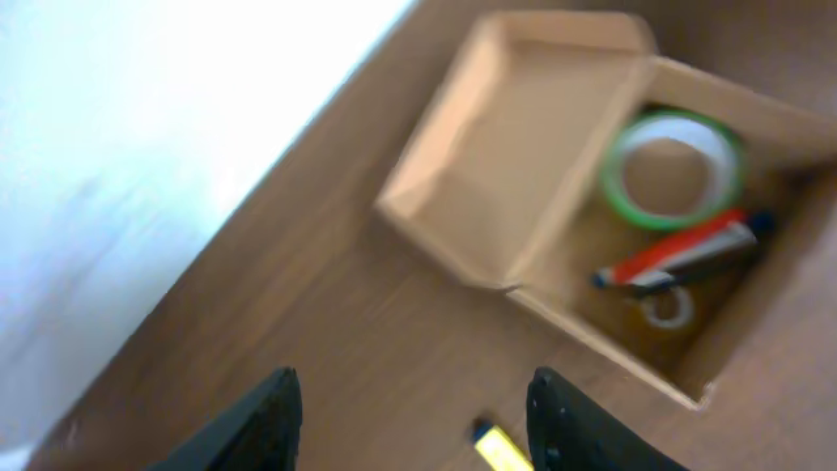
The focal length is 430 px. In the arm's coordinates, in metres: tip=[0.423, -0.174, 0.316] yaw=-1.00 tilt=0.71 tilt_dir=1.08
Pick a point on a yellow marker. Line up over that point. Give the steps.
Yellow marker: at (502, 449)
Where the gripper would land: (552, 322)
Gap right in the image ≈ -0.046 m
Gap up in the image ≈ -0.114 m
Image right, in the arm's axes = (cos(yaw), sin(yaw)) = (cos(-1.00), sin(-1.00)) = (0.540, -0.841)
Image up, in the arm's axes = (-sin(yaw), cos(yaw)) = (0.841, 0.540)
Move = gap right × image right + gap up × image up = -0.046 × (0.540, -0.841) + (-0.114) × (0.841, 0.540) = (-0.121, -0.023) m
Target = tip + move = (0.423, -0.174) + (-0.121, -0.023) = (0.302, -0.197) m
Distance to move = √((-0.121)² + (-0.023)²) = 0.123 m
Lined up to begin with (within 0.02 m)? 0.123 ≥ 0.02, so no
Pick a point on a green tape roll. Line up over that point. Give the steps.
Green tape roll: at (671, 168)
Where the gripper would land: (552, 322)
Gap right in the image ≈ 0.104 m
Gap up in the image ≈ 0.134 m
Image right, in the arm's axes = (cos(yaw), sin(yaw)) = (cos(-1.00), sin(-1.00)) = (0.540, -0.841)
Image up, in the arm's axes = (-sin(yaw), cos(yaw)) = (0.841, 0.540)
Move = gap right × image right + gap up × image up = 0.104 × (0.540, -0.841) + 0.134 × (0.841, 0.540) = (0.169, -0.015) m
Target = tip + move = (0.423, -0.174) + (0.169, -0.015) = (0.592, -0.189) m
Distance to move = √(0.169² + (-0.015)²) = 0.170 m
Lined up to begin with (within 0.02 m)? 0.170 ≥ 0.02, so no
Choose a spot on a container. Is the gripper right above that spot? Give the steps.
Container: at (525, 144)
Where the gripper would land: (552, 322)
Gap right in the image ≈ -0.008 m
Gap up in the image ≈ 0.143 m
Image right, in the arm's axes = (cos(yaw), sin(yaw)) = (cos(-1.00), sin(-1.00)) = (0.540, -0.841)
Image up, in the arm's axes = (-sin(yaw), cos(yaw)) = (0.841, 0.540)
Move = gap right × image right + gap up × image up = -0.008 × (0.540, -0.841) + 0.143 × (0.841, 0.540) = (0.116, 0.084) m
Target = tip + move = (0.423, -0.174) + (0.116, 0.084) = (0.539, -0.090) m
Distance to move = √(0.116² + 0.084²) = 0.143 m
Lined up (within 0.02 m)? 0.143 ≥ 0.02, so no
